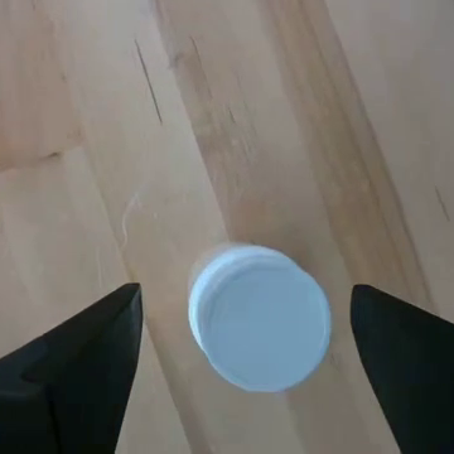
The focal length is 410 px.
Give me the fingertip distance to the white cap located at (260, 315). 0.006 meters away.
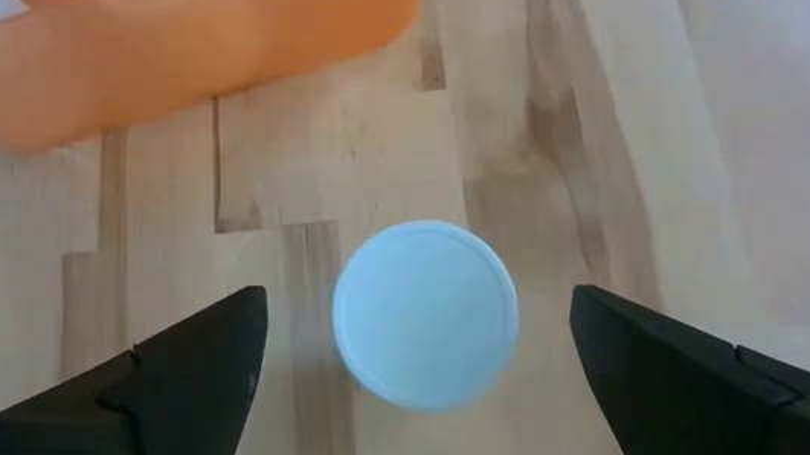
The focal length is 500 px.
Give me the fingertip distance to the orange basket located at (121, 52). 0.116 meters away.
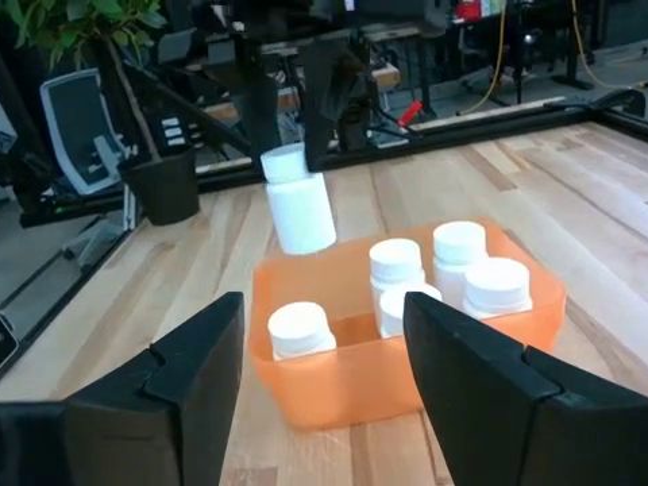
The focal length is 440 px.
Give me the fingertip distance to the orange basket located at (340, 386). 0.159 meters away.
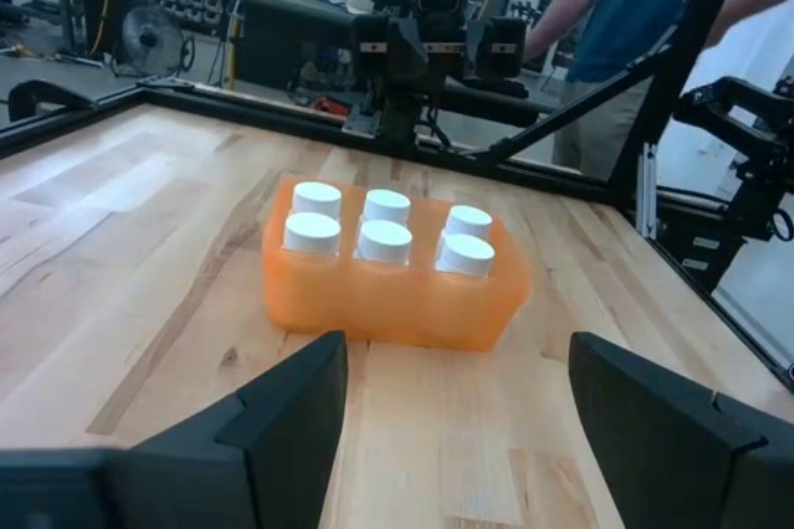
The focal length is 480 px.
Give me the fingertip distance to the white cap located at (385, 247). 0.181 meters away.
